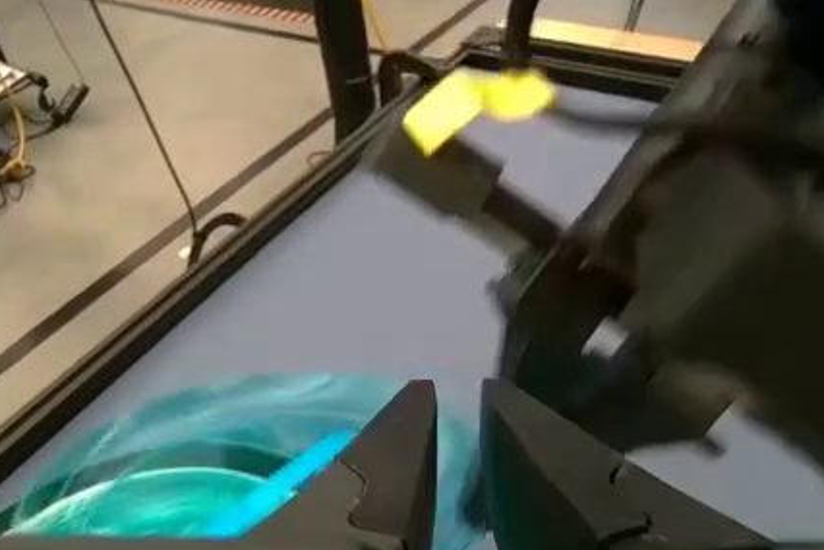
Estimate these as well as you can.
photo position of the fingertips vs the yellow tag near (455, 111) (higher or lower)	lower
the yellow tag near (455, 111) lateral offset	right 0.005 metres
